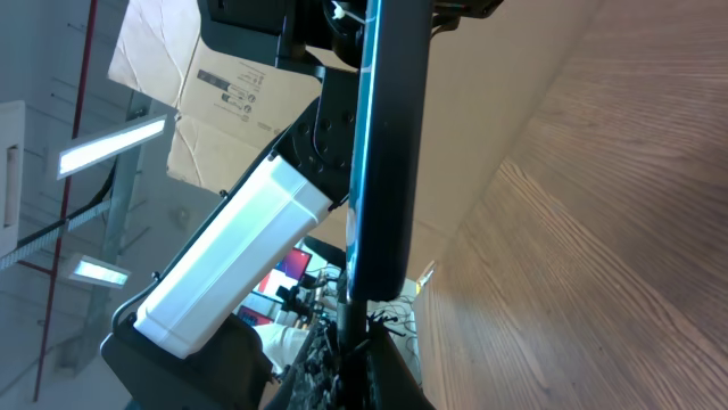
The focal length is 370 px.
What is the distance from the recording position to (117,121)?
11.996 feet

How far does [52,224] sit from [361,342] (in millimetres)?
4595

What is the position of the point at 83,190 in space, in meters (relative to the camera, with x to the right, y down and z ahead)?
(-2.840, -0.131, 3.746)

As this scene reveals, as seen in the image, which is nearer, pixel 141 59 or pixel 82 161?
pixel 141 59

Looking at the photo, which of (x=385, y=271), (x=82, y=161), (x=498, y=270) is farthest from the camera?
(x=82, y=161)

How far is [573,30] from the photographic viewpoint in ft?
2.293

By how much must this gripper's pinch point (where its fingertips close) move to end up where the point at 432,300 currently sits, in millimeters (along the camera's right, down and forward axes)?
(156, 174, 703)

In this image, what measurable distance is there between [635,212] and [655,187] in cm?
3.3

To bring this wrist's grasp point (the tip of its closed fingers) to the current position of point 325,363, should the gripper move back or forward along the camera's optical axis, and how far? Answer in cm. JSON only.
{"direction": "back", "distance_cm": 2.6}

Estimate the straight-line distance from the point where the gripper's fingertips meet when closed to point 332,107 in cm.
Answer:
15.2

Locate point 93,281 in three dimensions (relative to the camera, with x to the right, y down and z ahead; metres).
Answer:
(-2.753, 0.807, 3.771)

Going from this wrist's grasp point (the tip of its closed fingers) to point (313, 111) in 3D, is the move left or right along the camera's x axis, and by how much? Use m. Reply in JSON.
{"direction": "left", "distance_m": 0.029}

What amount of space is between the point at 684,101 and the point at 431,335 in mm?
544

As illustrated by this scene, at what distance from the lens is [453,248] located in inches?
31.97

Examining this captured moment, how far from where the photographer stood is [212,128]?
776 millimetres

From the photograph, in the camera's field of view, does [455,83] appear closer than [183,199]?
Yes

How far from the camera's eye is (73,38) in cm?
309.1

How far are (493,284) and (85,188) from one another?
14.340ft

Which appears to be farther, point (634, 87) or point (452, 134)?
point (452, 134)

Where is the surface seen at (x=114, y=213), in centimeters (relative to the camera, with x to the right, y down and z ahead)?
(-274.0, 11.1, 407.1)

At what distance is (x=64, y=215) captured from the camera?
12.080ft

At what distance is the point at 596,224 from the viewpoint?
0.457 meters

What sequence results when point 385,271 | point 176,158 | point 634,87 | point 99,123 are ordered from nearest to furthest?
1. point 385,271
2. point 634,87
3. point 176,158
4. point 99,123

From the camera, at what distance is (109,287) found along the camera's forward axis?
4112 millimetres

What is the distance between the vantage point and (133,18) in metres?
0.702

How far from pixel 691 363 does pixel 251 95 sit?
29.48 inches

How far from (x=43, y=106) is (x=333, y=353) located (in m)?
4.157
